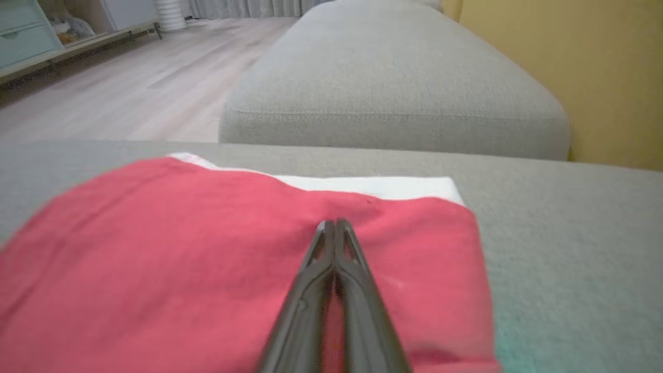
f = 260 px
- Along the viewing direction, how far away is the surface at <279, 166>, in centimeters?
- Around 20 cm.
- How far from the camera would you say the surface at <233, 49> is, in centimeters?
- Around 190 cm.
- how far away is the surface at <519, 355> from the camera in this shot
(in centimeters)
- Around 9 cm.
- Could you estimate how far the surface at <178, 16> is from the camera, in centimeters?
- Around 243 cm.
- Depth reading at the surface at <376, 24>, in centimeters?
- Around 61 cm.
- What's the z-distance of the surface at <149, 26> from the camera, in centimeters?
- Around 238 cm.
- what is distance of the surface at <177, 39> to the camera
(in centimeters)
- Around 222 cm.
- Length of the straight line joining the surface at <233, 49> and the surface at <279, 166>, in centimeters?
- Around 217 cm.
